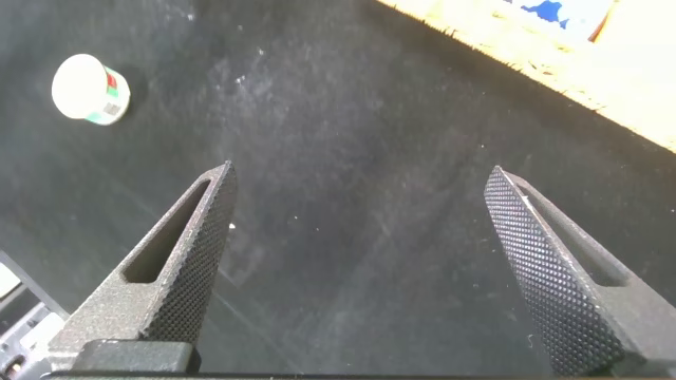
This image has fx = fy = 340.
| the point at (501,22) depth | 10in. |
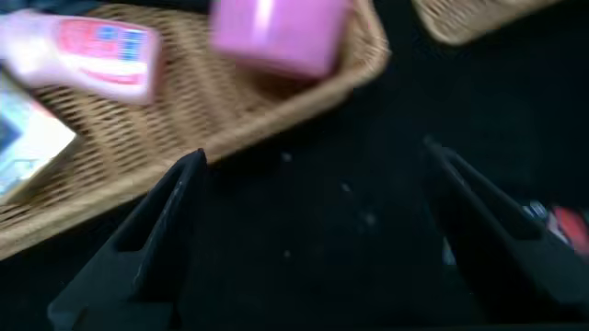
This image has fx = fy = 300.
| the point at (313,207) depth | 10in. |
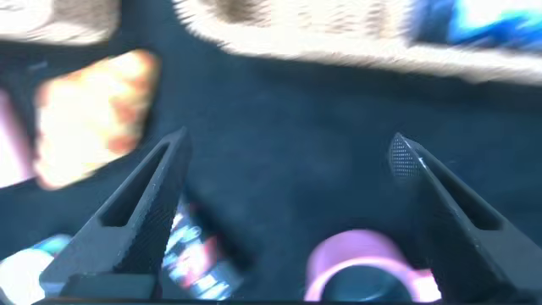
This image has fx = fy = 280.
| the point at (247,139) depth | 10in. |
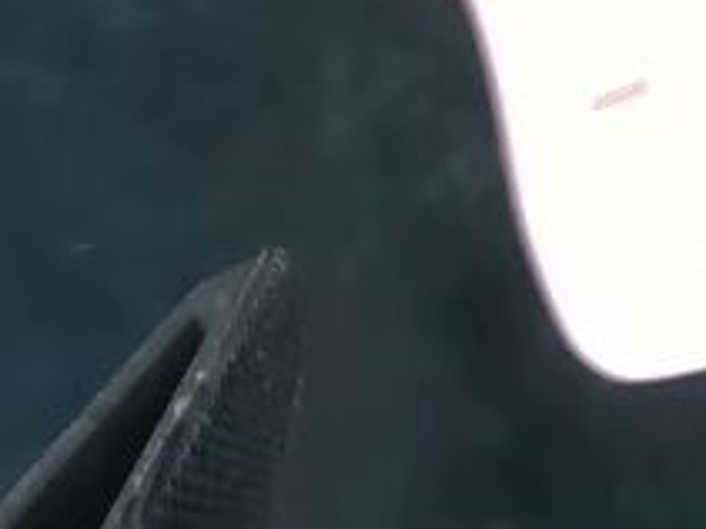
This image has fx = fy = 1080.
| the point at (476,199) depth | 7in. |
